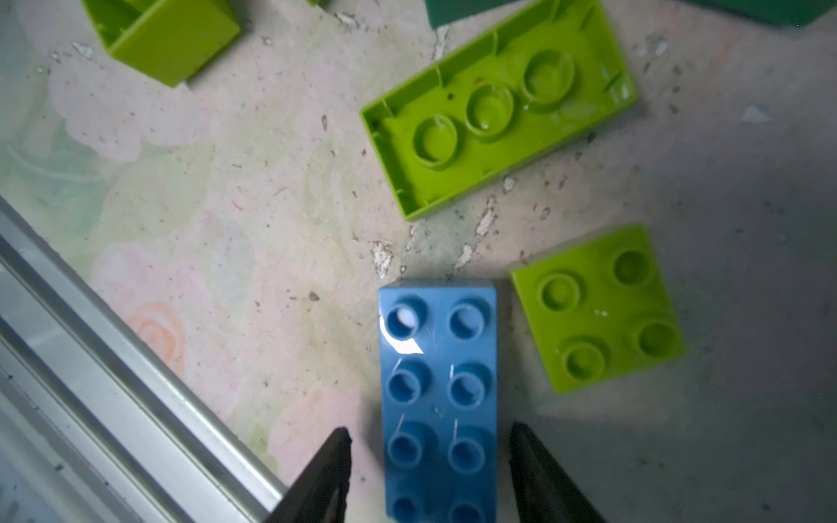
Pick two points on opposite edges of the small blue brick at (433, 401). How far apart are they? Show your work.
Actual span: about 3.1 cm
Opposite edges: (382, 401), (496, 401)
Span in the image = 496 - 382 = 114 px
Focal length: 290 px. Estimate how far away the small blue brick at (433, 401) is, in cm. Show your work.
Depth = focal length * actual span / span in the image = 290 * 3.1 / 114 = 7.9 cm
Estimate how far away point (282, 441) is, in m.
0.112
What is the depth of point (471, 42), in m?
0.076
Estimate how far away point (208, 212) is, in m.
0.109
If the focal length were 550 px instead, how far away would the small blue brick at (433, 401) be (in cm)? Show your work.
Depth = focal length * actual span / span in the image = 550 * 3.1 / 114 = 15.0 cm
